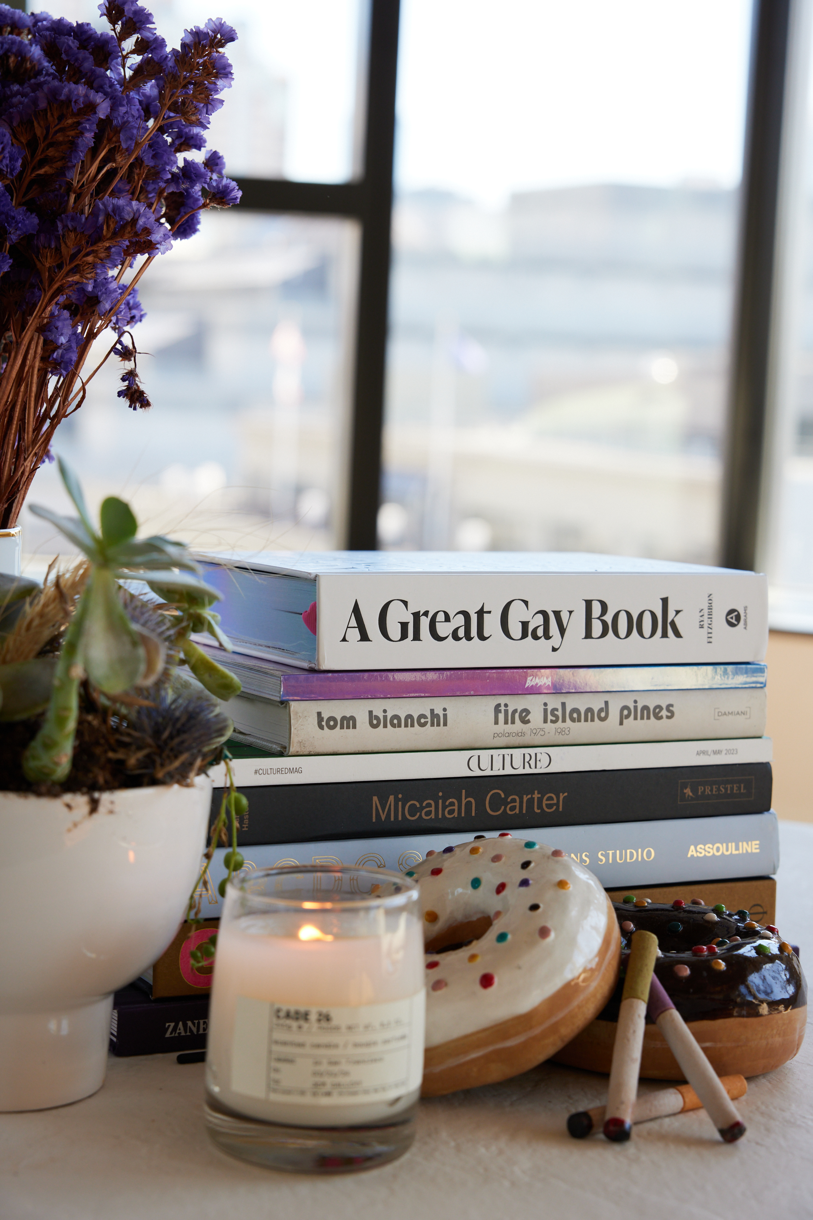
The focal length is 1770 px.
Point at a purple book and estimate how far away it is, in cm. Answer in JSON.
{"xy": [470, 681], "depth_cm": 89.8}
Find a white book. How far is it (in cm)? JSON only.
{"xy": [586, 844], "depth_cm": 92.0}
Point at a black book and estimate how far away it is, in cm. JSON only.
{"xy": [500, 802], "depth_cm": 90.5}
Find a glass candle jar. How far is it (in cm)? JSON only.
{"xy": [316, 1019], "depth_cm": 70.0}
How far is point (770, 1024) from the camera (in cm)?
79.5
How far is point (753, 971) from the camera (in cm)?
79.5
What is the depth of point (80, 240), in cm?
81.2
